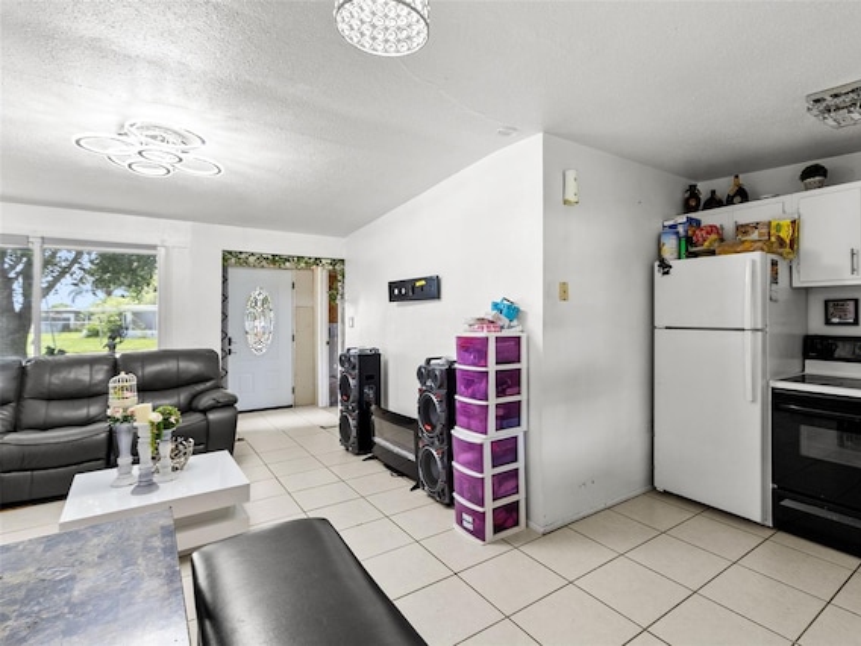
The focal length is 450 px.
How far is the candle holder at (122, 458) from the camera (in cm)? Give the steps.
Edges: (123, 422), (123, 486)
Actual span ≈ 38.9 cm
Span in pixels = 486 - 422 = 64 px
Depth = focal length · actual span / span in pixels = 450 · 38.9 / 64 = 273.5 cm
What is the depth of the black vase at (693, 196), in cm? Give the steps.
Edges: (692, 184), (692, 213)
Actual span ≈ 23.8 cm
Span in pixels = 213 - 184 = 29 px
Depth = focal length · actual span / span in pixels = 450 · 23.8 / 29 = 369.3 cm
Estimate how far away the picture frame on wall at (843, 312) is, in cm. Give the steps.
Edges: (824, 312), (858, 312)
Actual span ≈ 24.3 cm
Span in pixels = 858 - 824 = 34 px
Depth = focal length · actual span / span in pixels = 450 · 24.3 / 34 = 321.6 cm
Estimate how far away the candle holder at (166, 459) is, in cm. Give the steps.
Edges: (163, 430), (166, 481)
Actual span ≈ 32.9 cm
Span in pixels = √((166 - 163)² + (481 - 430)²) = 51 px
Depth = focal length · actual span / span in pixels = 450 · 32.9 / 51 = 290.3 cm
